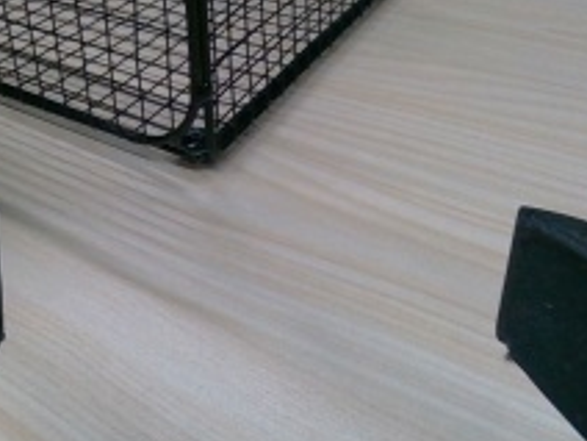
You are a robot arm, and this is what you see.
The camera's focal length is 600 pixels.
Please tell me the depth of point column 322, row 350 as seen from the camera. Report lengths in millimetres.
173

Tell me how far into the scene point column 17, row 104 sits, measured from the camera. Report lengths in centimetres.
25.2

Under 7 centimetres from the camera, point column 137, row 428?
Nope

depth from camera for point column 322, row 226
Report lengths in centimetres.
20.9

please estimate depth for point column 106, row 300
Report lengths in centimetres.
17.8

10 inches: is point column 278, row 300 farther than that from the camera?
Nope

